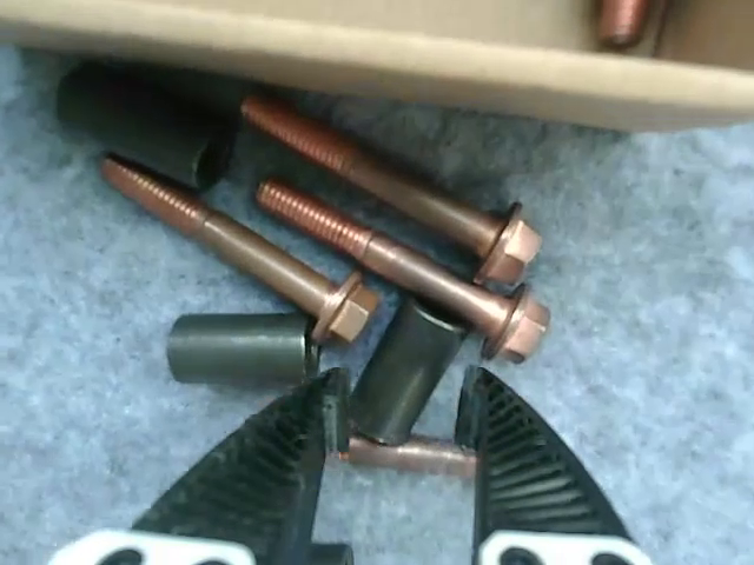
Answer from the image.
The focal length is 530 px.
- In the real world, how wide is the upright-tilted black sleeve at (407, 364), in inches? Answer in JSON.
- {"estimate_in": 0.7}
- How far is the copper bolt at (412, 454) from where the picture was taken, in inches? Answer in JSON.
- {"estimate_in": 5.3}
- Given the cardboard box at (355, 60) and the upright-tilted black sleeve at (407, 364), return the one closer to the camera. Answer in JSON.
- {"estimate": "cardboard box"}
- What is the maximum extent of the upright-tilted black sleeve at (407, 364), in inches? Answer in JSON.
- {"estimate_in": 1.4}
